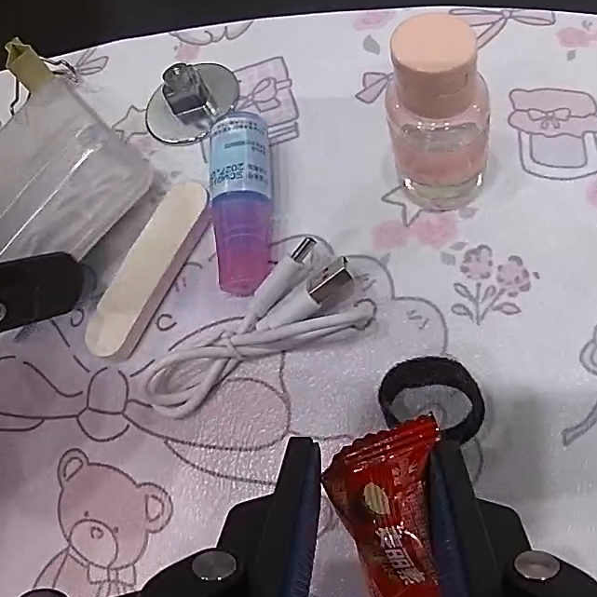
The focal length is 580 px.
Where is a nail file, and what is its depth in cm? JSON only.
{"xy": [124, 311], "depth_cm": 16.8}
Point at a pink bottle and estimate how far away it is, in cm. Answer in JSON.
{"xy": [440, 96], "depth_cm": 12.5}
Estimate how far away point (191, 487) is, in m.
0.156
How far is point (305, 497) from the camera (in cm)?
9.7
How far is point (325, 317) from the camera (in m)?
0.162
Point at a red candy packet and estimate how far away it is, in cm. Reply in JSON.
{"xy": [377, 479], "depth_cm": 11.4}
